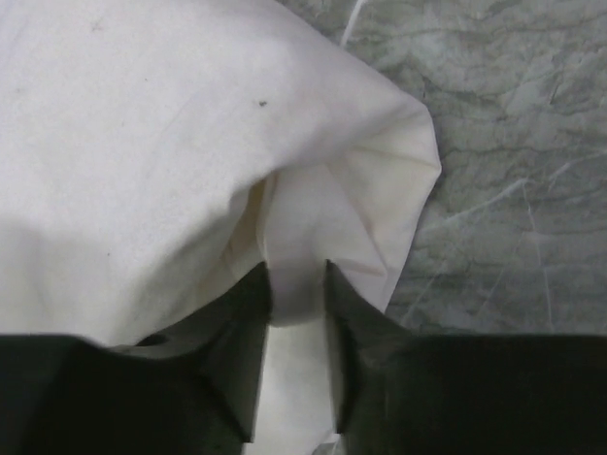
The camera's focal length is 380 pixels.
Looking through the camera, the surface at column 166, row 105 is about 120 mm away.
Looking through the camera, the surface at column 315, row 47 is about 117 mm away.
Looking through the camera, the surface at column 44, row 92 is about 141 mm away.
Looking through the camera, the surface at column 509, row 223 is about 140 mm away.
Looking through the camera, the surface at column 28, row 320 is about 135 mm away.
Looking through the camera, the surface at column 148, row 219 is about 115 mm away.
